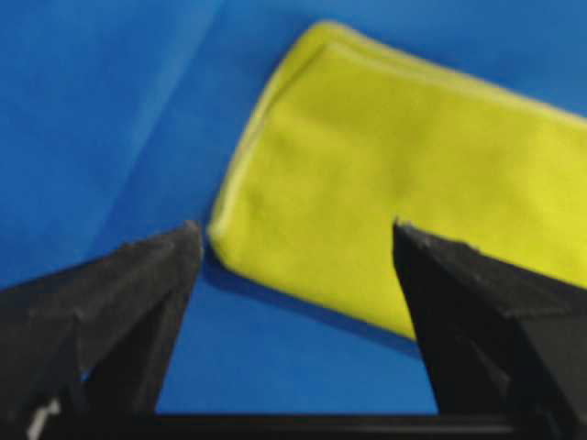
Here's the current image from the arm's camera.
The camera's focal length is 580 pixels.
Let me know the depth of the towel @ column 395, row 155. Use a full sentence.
From where the picture was taken, the towel @ column 395, row 155 is about 291 millimetres away.
